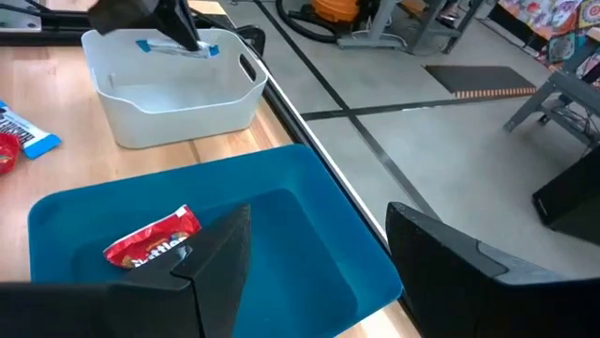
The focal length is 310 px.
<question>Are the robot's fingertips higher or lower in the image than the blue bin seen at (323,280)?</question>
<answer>higher</answer>
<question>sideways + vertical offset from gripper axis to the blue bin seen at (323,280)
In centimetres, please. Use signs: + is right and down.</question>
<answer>(1.4, 16.4)</answer>
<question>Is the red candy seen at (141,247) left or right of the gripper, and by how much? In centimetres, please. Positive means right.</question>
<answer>-15.4</answer>
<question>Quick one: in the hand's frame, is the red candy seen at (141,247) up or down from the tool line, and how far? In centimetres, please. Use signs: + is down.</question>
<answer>10.9</answer>
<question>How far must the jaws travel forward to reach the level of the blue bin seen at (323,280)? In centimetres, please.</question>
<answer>15.9</answer>
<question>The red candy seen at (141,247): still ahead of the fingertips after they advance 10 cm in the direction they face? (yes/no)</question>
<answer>yes</answer>
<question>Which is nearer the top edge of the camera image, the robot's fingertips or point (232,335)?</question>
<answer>the robot's fingertips</answer>
